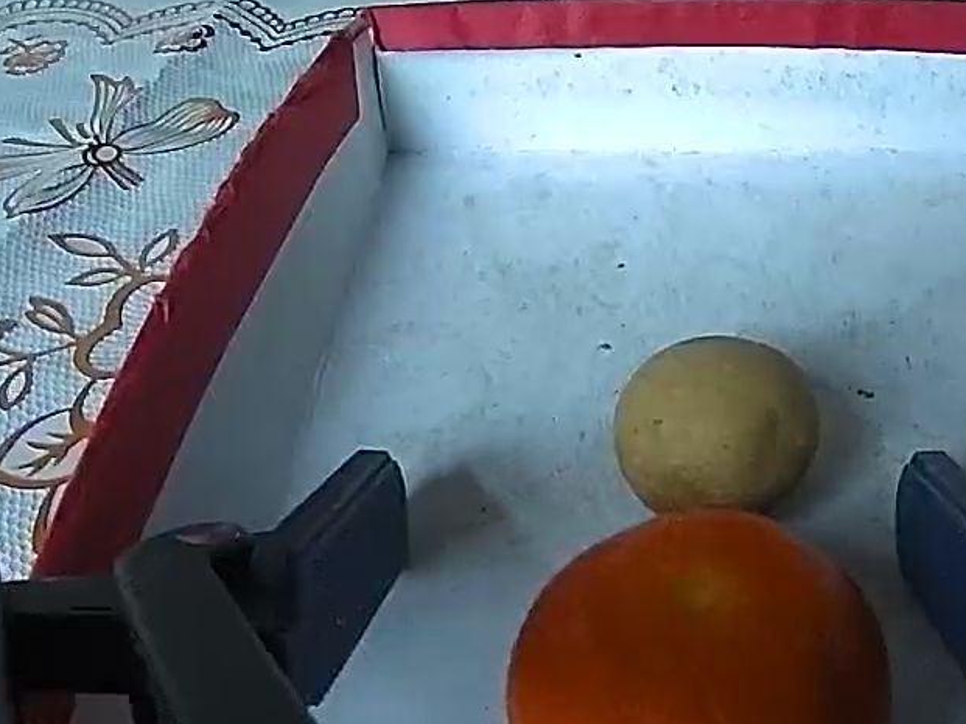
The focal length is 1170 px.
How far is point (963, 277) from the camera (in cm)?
21.8
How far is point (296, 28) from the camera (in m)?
0.313
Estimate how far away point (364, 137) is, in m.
0.235
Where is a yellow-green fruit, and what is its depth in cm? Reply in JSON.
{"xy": [711, 421], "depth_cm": 15.7}
